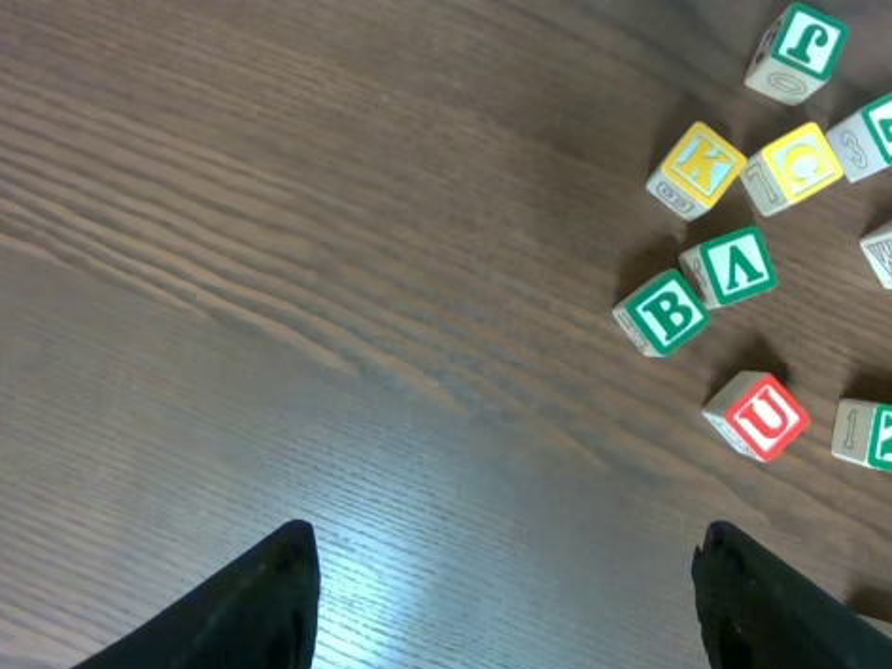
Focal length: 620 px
Taking the top-left corner as the origin, which would have the minimum y pixel coordinate, the block at pixel (698,171) or the cube at pixel (794,59)? Answer: The cube
After exchanging the two side halves of this picture, would the left half contain the cube at pixel (794,59)? Answer: Yes
If this photo were cropped to just its right half, would most of the block at pixel (698,171) survive the crop? Answer: Yes
